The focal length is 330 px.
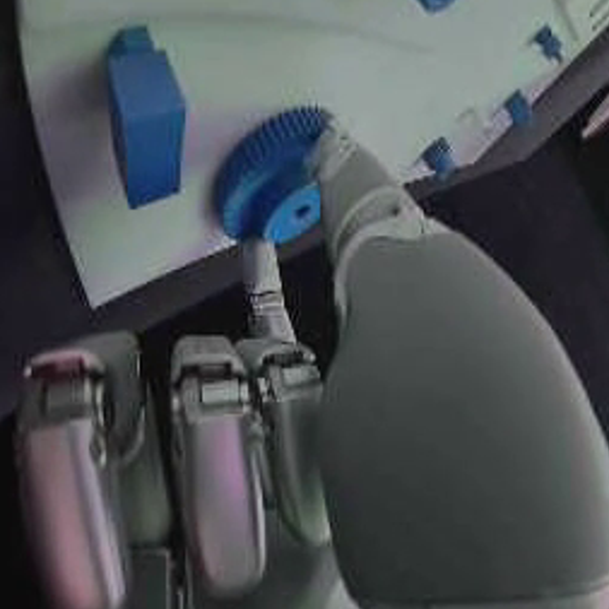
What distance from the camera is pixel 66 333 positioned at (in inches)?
5.60

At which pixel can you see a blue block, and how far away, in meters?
(145,116), 0.050 meters

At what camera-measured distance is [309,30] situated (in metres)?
0.08

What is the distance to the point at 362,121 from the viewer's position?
0.14m

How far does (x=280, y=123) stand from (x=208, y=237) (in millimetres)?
62

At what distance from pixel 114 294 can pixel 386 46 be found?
0.457 feet

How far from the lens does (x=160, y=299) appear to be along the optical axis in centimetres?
18.8

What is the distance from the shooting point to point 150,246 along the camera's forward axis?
0.421ft

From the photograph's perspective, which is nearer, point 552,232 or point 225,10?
point 225,10

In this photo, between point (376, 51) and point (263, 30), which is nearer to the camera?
point (263, 30)

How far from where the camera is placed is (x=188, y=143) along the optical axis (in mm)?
95

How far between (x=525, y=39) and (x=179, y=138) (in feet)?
0.69

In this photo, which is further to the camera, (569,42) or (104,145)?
(569,42)

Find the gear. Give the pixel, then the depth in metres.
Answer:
(273,172), 0.115 metres

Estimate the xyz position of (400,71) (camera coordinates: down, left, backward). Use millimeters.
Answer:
(-80, -39, -121)

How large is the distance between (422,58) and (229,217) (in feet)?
0.32

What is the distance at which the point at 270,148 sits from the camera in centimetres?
10.5

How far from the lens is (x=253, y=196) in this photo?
0.389 feet

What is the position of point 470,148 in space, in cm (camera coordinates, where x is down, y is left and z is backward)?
(-12.5, -16.0, -27.8)
